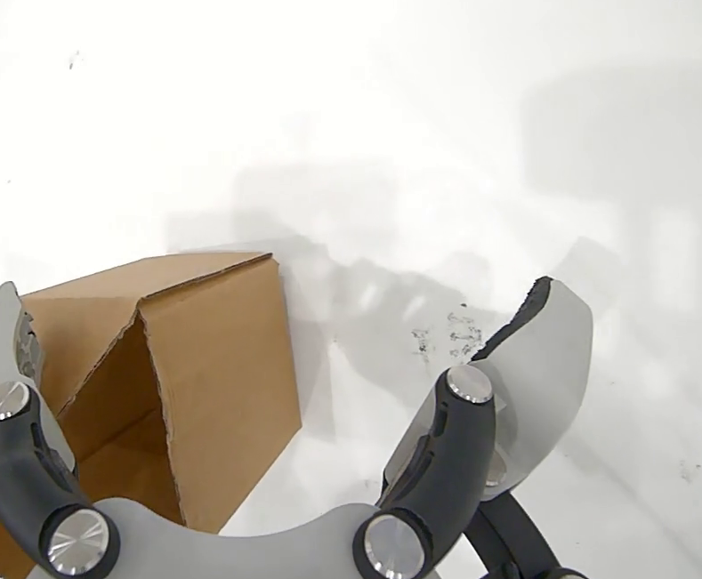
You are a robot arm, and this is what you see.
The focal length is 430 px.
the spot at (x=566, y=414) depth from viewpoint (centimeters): 9
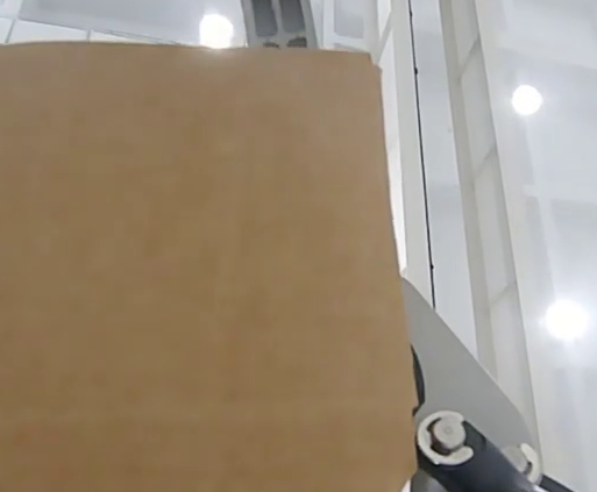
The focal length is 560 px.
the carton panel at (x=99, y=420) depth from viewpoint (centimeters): 6
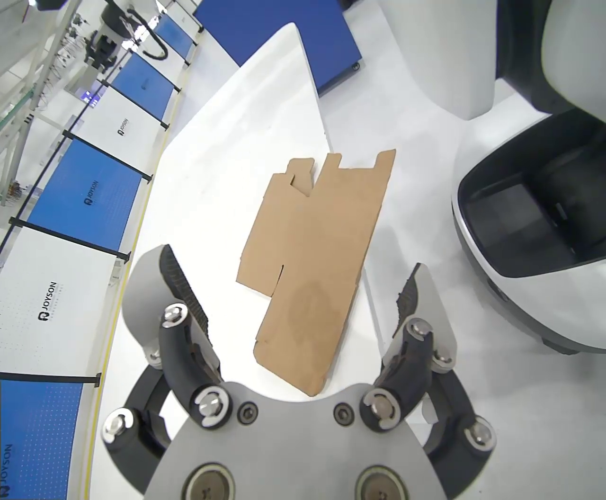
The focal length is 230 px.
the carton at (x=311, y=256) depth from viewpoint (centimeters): 23
